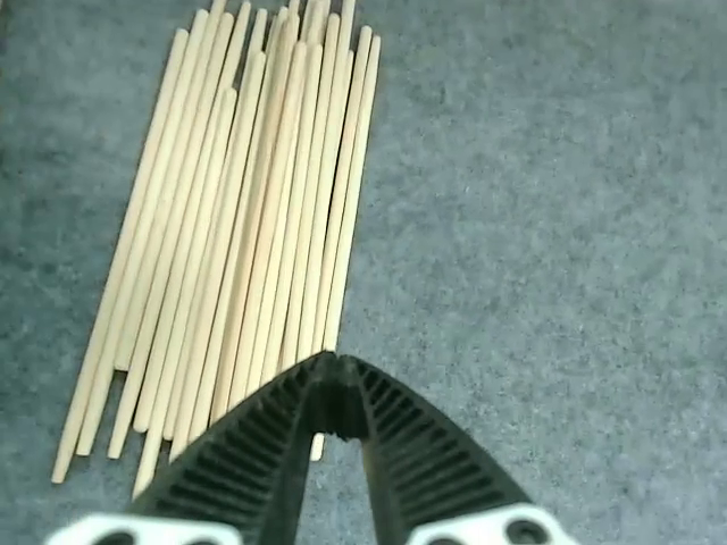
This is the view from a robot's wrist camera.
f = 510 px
How far does the wooden chopsticks located at (244,217) lie from the point of view of this shot in mm? A rough figure will do. Tell me briefly. 216 millimeters, roughly.
How far does the point at (707,206) lie from the point of view of this shot in mm? A rough figure will do. Tell me briefly. 257 millimeters, roughly.
How far does the point at (101,407) lie from the point of view of this shot in mm? A rough figure will do. Tell me briefly. 195 millimeters, roughly.
How far does the point at (231,460) lie from the point of view of this shot in mm? A rough figure will do. Tell me briefly. 91 millimeters, roughly.
How far does the point at (167,52) lie from the point of view of this shot in mm? A rough figure will do. Tell me briefly. 239 millimeters, roughly.
How far does the point at (543,500) lie from the point of view of this shot in mm? A rough figure will do. Tell me briefly. 213 millimeters, roughly.
